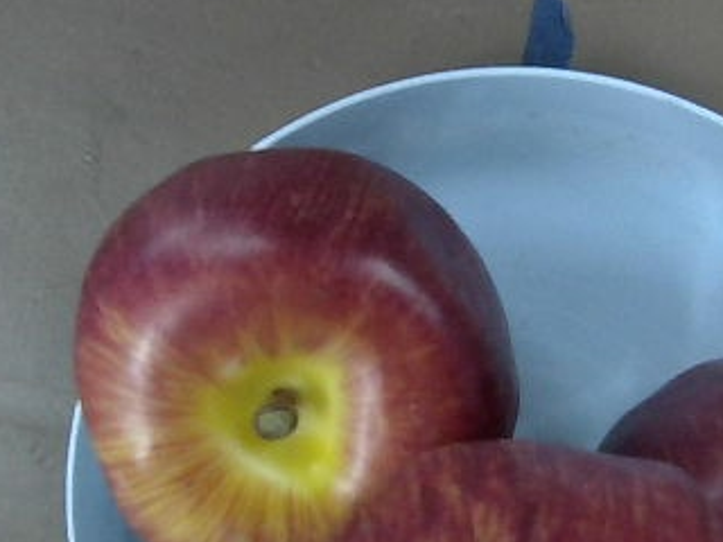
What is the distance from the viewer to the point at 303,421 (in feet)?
0.54

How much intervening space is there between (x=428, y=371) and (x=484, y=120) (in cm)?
6.8

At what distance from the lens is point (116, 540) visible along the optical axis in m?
0.23

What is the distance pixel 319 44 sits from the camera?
0.738 feet

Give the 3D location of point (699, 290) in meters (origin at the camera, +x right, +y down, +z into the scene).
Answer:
(0.071, 0.004, 0.217)

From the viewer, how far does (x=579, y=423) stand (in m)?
0.22

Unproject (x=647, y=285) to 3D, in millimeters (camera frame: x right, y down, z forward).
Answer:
(60, 3, 218)

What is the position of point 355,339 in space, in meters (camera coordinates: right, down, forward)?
(-0.001, 0.011, 0.162)

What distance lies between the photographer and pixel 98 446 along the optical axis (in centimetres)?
17.2

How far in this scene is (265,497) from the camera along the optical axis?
0.541ft

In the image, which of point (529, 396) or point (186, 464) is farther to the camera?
point (529, 396)

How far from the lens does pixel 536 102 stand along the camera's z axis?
20.8 cm

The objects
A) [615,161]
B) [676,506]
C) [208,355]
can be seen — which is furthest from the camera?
[615,161]

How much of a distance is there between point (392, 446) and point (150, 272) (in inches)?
1.86

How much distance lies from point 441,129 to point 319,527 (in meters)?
0.09

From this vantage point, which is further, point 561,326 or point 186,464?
point 561,326

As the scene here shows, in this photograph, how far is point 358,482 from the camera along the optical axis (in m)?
0.16

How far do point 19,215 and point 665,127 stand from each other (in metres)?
0.14

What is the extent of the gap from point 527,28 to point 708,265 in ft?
0.20

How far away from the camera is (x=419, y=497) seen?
126 millimetres

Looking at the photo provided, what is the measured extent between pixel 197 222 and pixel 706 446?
8.9 cm

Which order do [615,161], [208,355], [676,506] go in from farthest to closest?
[615,161], [208,355], [676,506]

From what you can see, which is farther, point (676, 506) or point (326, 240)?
point (326, 240)
